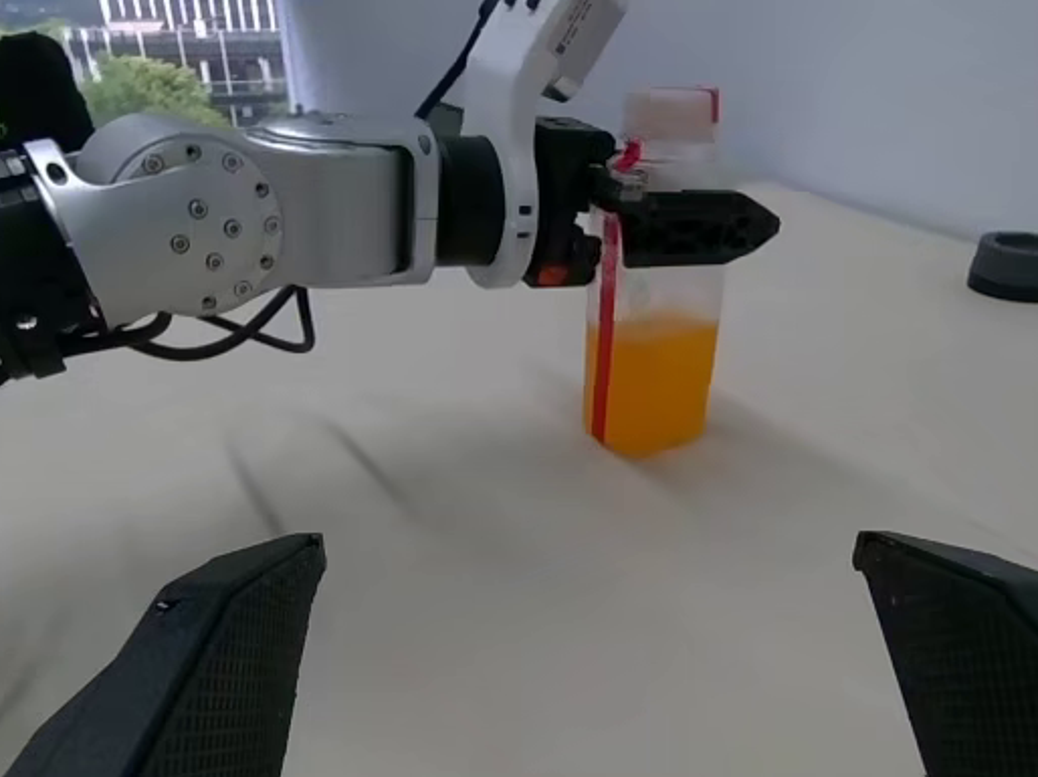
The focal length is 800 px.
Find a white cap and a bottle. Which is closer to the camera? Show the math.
White cap: pixel (657, 114), depth ≈ 29.4 cm
Bottle: pixel (653, 319), depth ≈ 34.0 cm
Comparison: 29.4 < 34.0
Closer: white cap
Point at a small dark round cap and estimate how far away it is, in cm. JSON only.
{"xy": [1026, 269], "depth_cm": 54.4}
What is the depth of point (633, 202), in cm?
29.5
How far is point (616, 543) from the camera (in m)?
0.322
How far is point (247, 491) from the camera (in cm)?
35.5
